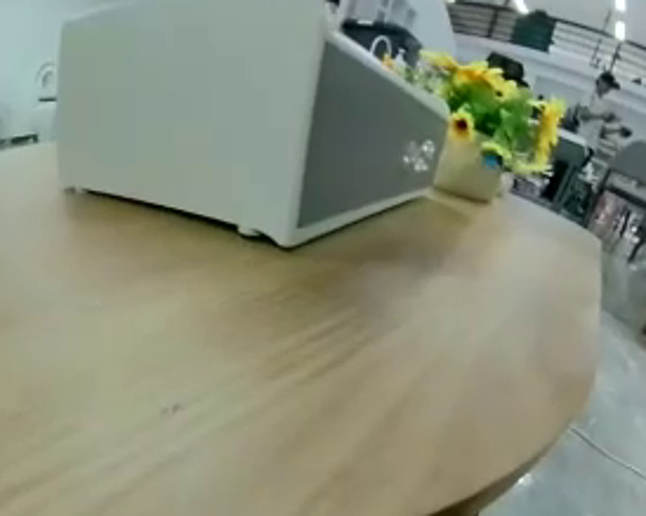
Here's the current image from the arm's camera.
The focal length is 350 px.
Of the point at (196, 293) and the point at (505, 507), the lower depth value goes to the point at (196, 293).
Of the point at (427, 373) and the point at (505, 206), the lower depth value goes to the point at (427, 373).
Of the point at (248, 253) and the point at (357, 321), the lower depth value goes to the point at (357, 321).
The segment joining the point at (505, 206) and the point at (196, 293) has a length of 0.494 metres.
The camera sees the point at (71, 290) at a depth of 0.085 metres.
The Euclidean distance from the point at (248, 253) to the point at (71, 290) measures 0.055 metres.
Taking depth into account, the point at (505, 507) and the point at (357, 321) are 0.644 metres apart.
